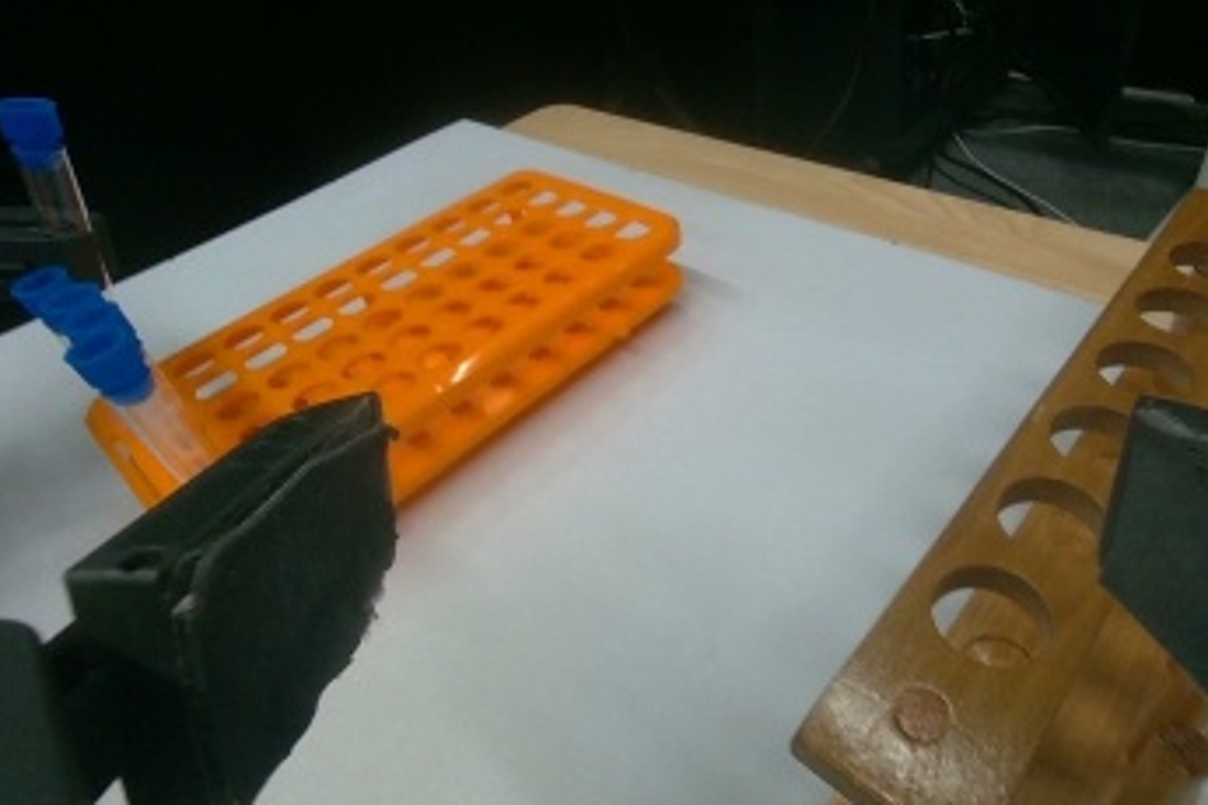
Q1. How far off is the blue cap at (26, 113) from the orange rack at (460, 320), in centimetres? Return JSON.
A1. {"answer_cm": 16.0}

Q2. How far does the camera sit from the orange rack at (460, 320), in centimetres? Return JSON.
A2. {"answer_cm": 32.3}

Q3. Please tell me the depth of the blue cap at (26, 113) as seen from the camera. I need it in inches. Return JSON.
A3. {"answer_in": 7.3}

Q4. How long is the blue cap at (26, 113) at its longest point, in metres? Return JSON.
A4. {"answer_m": 0.016}

